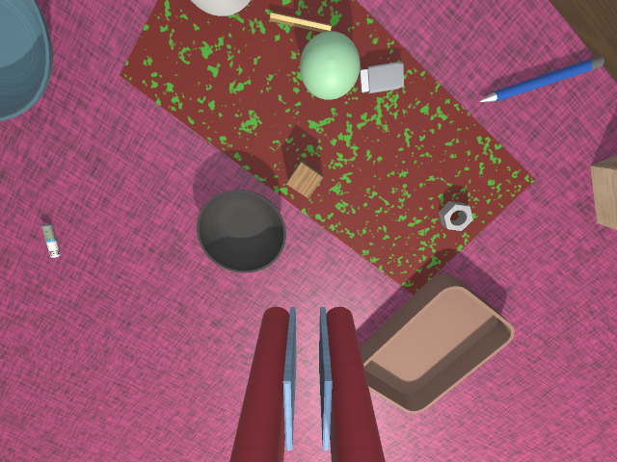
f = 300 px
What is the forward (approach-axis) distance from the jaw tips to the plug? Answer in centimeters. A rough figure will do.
28 centimetres.

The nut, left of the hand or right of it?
Right.

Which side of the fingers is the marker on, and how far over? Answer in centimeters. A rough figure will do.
Right by 25 centimetres.

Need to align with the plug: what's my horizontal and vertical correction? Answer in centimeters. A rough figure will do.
Right by 8 centimetres, up by 10 centimetres.

